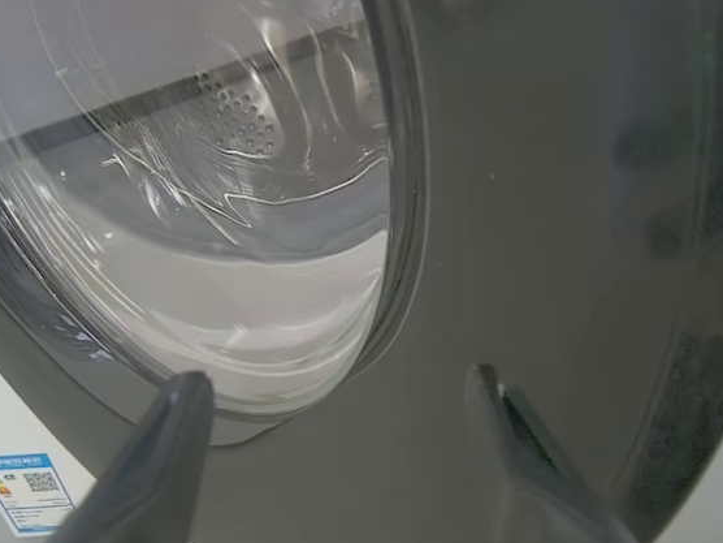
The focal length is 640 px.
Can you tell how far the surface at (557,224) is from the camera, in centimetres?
about 11.6 cm
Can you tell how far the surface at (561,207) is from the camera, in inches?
about 4.5 in
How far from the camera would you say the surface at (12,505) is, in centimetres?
about 56.5 cm
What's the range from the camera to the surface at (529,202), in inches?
about 4.6 in
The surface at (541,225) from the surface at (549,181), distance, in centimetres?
about 0.8 cm
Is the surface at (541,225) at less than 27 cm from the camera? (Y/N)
Y
